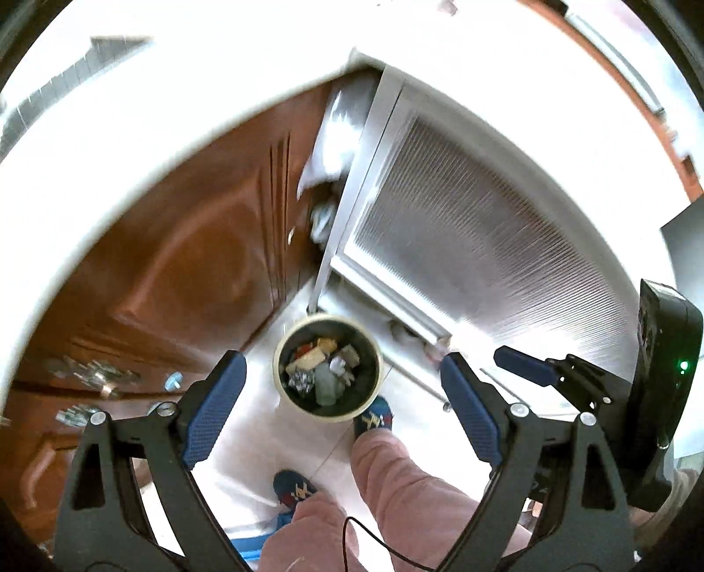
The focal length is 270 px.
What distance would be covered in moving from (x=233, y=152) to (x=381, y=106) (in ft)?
0.39

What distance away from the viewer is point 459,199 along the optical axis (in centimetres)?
22.3

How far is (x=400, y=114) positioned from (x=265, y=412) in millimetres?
790

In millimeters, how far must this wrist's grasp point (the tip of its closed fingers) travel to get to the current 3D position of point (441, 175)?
171

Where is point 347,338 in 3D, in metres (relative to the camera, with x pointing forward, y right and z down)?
(0.648, 0.001, 0.143)

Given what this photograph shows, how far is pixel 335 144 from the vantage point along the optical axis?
0.802 ft

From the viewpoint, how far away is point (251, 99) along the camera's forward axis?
0.13 meters

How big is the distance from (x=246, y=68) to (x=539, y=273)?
293 millimetres

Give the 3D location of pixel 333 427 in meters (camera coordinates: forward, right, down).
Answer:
(0.733, -0.040, 0.448)

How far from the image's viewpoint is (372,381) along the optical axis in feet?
1.86

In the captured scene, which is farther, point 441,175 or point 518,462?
point 441,175

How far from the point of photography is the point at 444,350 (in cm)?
42.4

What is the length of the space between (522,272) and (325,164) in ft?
0.75

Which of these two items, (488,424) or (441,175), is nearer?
(488,424)

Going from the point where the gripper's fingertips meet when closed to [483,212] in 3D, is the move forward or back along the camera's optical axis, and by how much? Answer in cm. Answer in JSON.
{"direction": "forward", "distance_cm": 8.5}

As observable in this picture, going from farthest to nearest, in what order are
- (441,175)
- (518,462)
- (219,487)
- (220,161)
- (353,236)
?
(219,487) → (353,236) → (441,175) → (220,161) → (518,462)

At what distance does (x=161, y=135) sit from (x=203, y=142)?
0.04m

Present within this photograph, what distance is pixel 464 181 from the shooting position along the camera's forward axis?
20.2 cm

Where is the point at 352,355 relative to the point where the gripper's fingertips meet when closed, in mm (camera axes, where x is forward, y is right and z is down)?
(522, 13, 153)

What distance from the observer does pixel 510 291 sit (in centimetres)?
26.6

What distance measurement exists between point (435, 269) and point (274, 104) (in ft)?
0.87

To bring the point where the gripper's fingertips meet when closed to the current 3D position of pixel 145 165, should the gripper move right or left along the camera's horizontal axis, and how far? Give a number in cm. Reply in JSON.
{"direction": "left", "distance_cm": 10.3}

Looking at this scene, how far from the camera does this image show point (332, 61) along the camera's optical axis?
0.16 m

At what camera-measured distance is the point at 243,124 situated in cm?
14.9

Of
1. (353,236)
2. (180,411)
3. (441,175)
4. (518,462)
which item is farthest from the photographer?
(353,236)

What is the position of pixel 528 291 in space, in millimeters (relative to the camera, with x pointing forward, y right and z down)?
(245, 196, 13)

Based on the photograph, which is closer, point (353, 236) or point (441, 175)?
point (441, 175)
